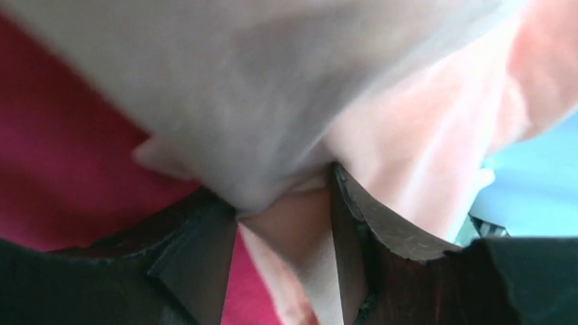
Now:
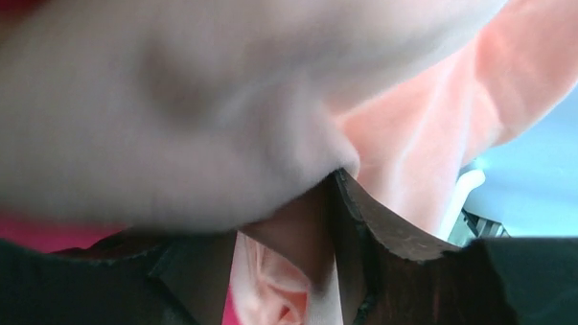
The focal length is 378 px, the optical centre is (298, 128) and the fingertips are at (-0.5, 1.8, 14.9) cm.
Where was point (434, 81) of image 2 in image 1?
[468, 72]
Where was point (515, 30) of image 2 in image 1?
[555, 17]
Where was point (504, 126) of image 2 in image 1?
[531, 121]
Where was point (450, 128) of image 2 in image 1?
[475, 123]
